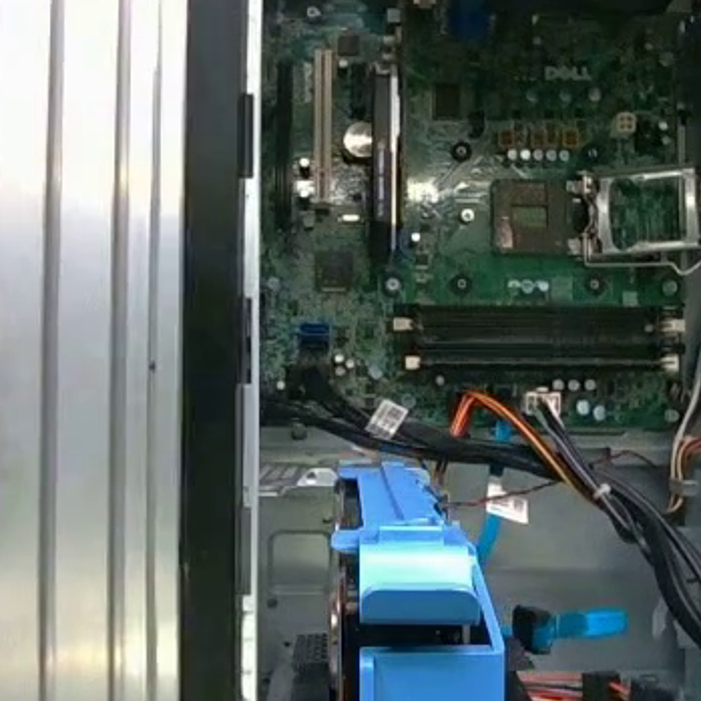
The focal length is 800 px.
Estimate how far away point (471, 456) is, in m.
0.386
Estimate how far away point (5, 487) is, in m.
0.455
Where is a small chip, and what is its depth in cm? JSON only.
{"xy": [336, 266], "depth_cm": 44.2}
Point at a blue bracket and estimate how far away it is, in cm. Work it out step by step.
Pixel: (428, 697)
Edge pixels: (359, 656), (503, 642)
Span in the image = √((503 - 359)² + (656 - 642)²) = 145 px
Physical span ≈ 2.1 cm
Depth = focal length × physical span / span in the image = 800 × 2.1 / 145 = 11.6 cm
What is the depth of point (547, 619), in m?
0.258
